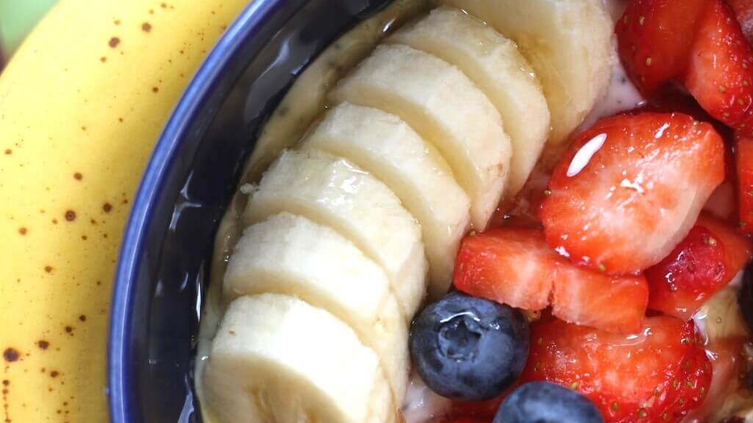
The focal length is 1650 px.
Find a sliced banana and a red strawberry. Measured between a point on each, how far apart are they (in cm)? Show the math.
Sliced banana: at (301, 404), depth ≈ 22.2 cm
Red strawberry: at (626, 372), depth ≈ 23.1 cm
Gap across the image ≈ 4.4 cm
Depth gap = 23.1 - 22.2 = 0.9 cm
Distance = √(gap across the image² + depth gap²) = √(4.4² + 0.9²) = 4.5 cm
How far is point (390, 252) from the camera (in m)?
0.221
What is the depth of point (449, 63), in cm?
22.6
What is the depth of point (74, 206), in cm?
21.8
